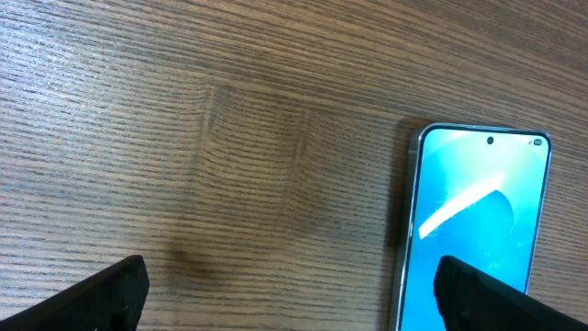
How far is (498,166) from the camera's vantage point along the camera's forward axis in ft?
0.438

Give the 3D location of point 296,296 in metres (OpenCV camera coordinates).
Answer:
(0.001, 0.055, 0.127)

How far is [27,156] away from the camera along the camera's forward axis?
98 mm

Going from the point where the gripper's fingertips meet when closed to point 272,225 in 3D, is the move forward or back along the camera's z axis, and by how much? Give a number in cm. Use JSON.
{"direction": "forward", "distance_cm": 2.5}

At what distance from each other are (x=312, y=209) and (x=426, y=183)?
0.050 metres

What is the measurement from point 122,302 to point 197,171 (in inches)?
1.89

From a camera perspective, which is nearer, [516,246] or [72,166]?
[72,166]

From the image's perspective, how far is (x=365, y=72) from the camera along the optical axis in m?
0.122

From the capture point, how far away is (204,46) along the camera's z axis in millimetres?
107

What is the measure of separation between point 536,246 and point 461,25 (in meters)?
0.120

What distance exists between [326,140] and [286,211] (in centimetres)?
3.3

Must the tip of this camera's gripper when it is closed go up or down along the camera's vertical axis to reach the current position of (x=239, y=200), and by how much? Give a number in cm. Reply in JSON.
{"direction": "up", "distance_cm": 2.0}

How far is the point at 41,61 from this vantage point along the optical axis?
96 millimetres

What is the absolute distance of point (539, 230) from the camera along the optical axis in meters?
0.154

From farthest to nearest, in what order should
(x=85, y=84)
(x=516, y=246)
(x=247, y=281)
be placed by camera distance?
1. (x=516, y=246)
2. (x=247, y=281)
3. (x=85, y=84)

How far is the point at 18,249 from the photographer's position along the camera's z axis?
0.101m

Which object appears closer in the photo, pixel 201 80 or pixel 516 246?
pixel 201 80

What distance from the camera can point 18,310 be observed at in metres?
0.103

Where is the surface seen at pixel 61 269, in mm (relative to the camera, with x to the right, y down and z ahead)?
(-83, 37, 105)

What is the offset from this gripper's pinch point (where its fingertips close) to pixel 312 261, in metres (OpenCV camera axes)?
(0.009, 0.007, 0.032)

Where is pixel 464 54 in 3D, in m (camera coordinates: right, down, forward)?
(0.076, -0.050, 0.132)

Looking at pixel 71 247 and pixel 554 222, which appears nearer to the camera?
pixel 71 247

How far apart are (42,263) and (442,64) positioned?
0.571ft

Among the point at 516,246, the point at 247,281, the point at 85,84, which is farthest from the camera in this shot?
the point at 516,246

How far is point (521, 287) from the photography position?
14.5cm

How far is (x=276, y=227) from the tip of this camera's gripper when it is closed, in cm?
2.8

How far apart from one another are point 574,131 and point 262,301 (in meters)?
0.177
